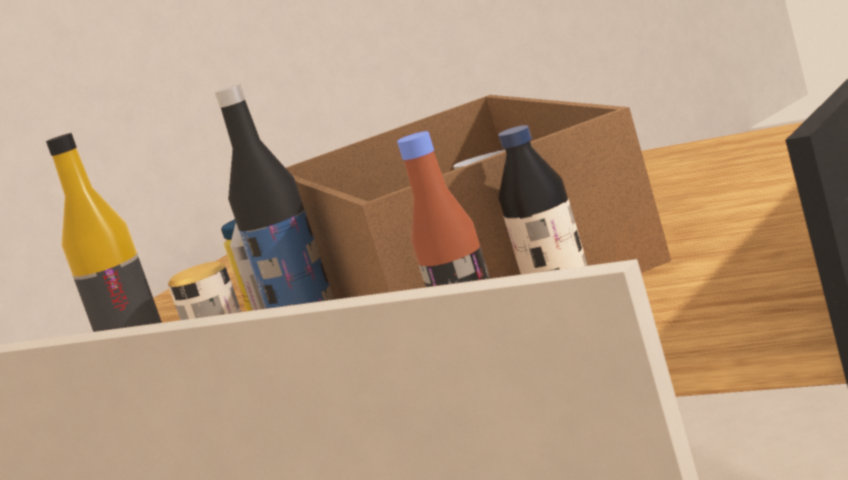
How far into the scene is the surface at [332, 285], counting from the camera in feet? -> Roughly 5.7 ft
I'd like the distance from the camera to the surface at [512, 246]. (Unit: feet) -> Roughly 5.0 ft
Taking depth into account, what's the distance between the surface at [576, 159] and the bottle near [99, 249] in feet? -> Roughly 1.8 ft
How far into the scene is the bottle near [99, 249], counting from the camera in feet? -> Roughly 5.5 ft
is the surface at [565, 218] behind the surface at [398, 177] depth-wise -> No
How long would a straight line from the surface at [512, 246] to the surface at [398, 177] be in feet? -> Roughly 1.3 ft
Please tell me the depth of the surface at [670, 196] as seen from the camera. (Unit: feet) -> Roughly 6.1 ft
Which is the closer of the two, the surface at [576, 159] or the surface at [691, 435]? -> The surface at [576, 159]
